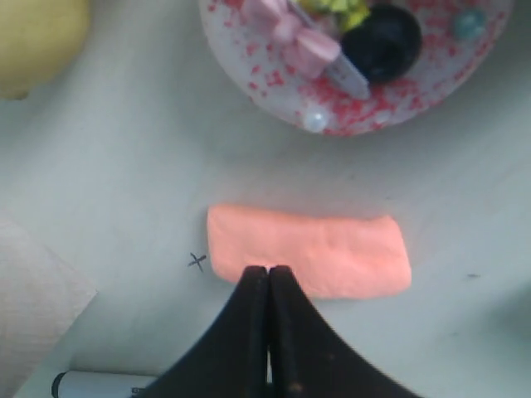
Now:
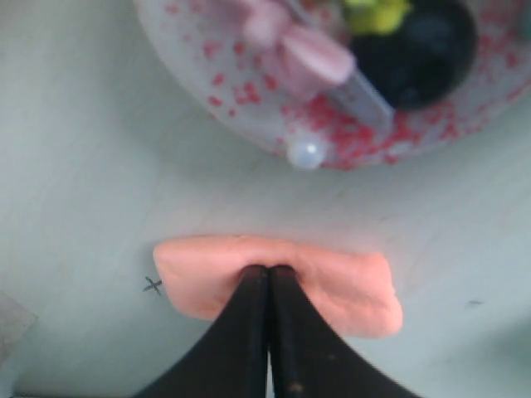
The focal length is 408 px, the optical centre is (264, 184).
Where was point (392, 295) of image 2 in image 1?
[396, 262]
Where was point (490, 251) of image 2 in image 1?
[480, 225]
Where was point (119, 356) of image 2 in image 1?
[169, 323]
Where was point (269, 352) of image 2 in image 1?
on the gripper
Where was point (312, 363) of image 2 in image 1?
on the gripper
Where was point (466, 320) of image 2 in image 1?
[466, 292]
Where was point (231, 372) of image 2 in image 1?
on the gripper
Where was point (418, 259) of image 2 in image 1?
[419, 232]
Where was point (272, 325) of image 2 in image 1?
on the gripper
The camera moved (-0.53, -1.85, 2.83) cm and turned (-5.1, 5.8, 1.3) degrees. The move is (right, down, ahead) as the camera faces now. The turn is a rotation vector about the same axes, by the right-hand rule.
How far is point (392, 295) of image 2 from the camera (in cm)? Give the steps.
Same point in image 1: (396, 262)
Lens distortion: small
Without the rotation = (396, 262) rotated by (5.1, -5.8, -1.3) degrees = (352, 221)
Shift in y = 221 - 295 = -74 px
Pixels from centre = 221 - 184 = 37 px
Depth = (focal length * move down - pixels from centre * move ahead) / shift = (408 * (-1.85) - 37 * 2.83) / (-74) = (-754.8 - 104.71) / (-74) = -859.51 / (-74) = 11.6 cm
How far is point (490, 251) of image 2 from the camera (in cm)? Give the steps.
Same point in image 1: (480, 225)
Lens distortion: small
Without the rotation = (480, 225) rotated by (5.1, -5.8, -1.3) degrees = (429, 183)
Shift in y = 183 - 251 = -68 px
Pixels from centre = 183 - 184 = -1 px
Depth = (focal length * move down - pixels from centre * move ahead) / shift = (408 * (-1.85) - (-1) * 2.83) / (-68) = (-754.8 - (-2.83)) / (-68) = -751.97 / (-68) = 11.1 cm
